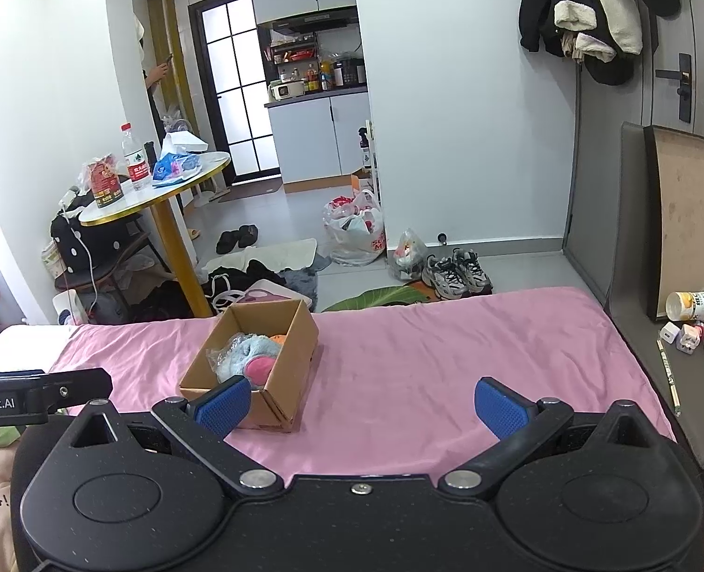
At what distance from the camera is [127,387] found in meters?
0.571

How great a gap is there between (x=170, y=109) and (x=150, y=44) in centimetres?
72.7

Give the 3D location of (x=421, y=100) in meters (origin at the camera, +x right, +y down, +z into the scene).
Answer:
(0.272, -0.746, 1.238)

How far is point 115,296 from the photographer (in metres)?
1.234

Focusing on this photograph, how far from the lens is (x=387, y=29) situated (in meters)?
1.078

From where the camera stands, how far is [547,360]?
0.474m

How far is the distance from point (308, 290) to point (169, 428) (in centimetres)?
147.0

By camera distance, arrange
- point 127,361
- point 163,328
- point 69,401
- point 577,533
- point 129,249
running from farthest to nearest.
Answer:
1. point 129,249
2. point 163,328
3. point 127,361
4. point 69,401
5. point 577,533

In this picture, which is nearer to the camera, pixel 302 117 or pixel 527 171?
pixel 527 171

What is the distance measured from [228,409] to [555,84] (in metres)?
1.609

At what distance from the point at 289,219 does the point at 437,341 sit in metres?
1.893

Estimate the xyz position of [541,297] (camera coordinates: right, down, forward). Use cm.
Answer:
(36.3, 2.0, 60.0)

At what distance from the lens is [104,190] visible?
83.8cm

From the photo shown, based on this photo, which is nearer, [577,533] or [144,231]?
[577,533]

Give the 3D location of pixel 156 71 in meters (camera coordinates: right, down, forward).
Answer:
(-1.106, -1.212, 1.455)

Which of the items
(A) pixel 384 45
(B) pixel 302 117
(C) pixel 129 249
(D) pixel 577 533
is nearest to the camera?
(D) pixel 577 533

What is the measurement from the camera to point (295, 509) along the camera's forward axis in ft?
0.160

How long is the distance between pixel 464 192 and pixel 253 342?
1250mm

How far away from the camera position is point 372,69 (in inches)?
46.75

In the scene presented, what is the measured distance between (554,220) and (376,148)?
918 millimetres

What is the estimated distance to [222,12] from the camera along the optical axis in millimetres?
2222

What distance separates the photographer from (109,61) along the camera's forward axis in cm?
107.7

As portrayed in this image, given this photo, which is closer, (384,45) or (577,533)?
(577,533)
